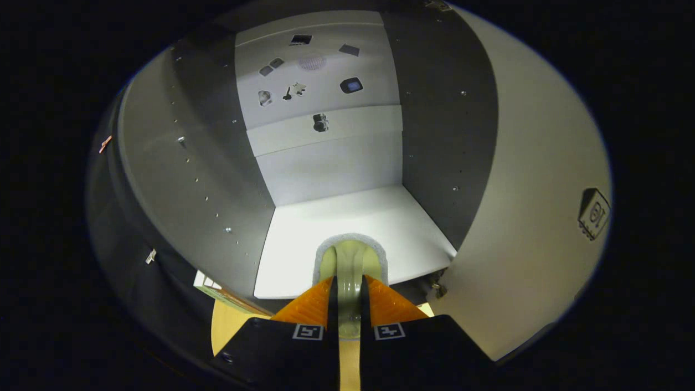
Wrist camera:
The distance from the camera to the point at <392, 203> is 39.1 centimetres.
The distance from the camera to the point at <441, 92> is 19.7 centimetres.
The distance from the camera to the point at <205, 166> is 19.3 centimetres.
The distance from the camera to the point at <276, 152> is 36.5 centimetres.
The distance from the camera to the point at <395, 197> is 41.2 centimetres.
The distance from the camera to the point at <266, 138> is 34.1 centimetres.
